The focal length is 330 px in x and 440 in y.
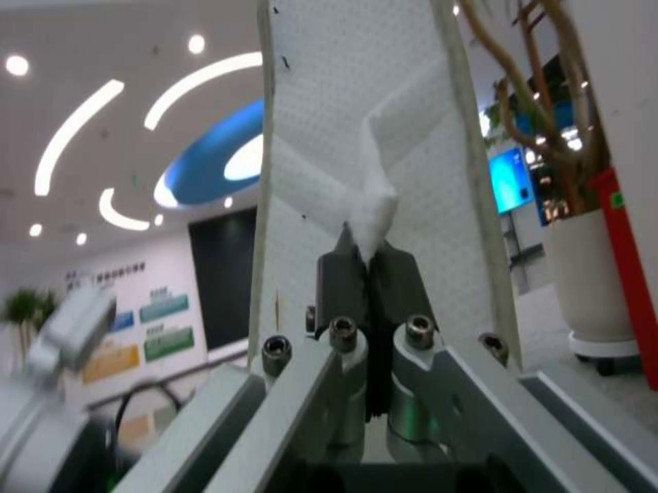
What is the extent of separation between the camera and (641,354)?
1037mm
